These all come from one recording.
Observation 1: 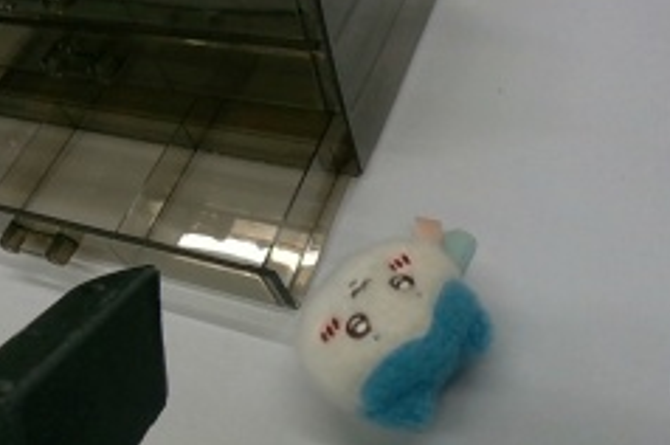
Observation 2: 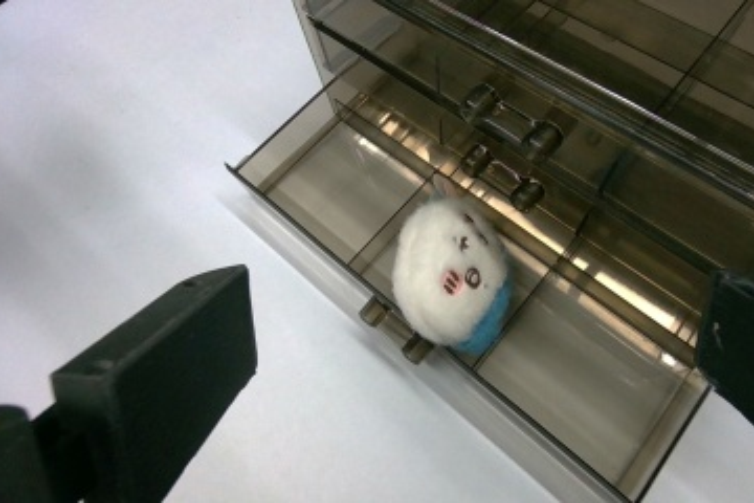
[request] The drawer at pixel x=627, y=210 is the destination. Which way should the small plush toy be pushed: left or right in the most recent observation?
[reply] right
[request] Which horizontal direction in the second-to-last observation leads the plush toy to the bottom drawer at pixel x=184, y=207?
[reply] left
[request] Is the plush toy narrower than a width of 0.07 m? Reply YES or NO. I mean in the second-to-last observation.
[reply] YES
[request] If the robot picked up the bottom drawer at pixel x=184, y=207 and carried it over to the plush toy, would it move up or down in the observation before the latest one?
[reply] down
